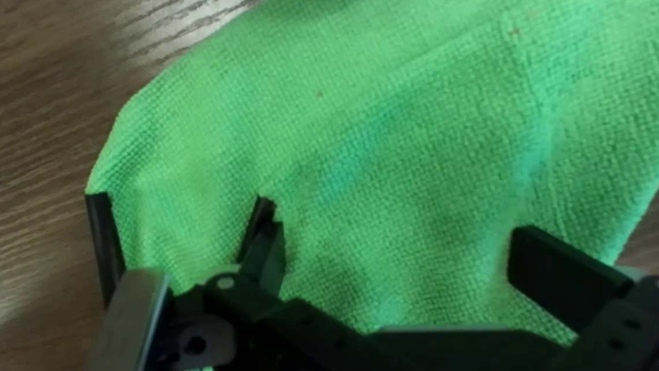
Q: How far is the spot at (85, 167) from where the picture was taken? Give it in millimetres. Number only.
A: 164
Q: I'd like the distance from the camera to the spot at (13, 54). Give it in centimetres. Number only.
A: 15.8
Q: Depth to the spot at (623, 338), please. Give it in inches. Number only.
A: 3.4
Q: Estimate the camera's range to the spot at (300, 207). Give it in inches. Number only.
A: 6.0
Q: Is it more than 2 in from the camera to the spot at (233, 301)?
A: Yes.
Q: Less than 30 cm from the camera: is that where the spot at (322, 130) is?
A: Yes.
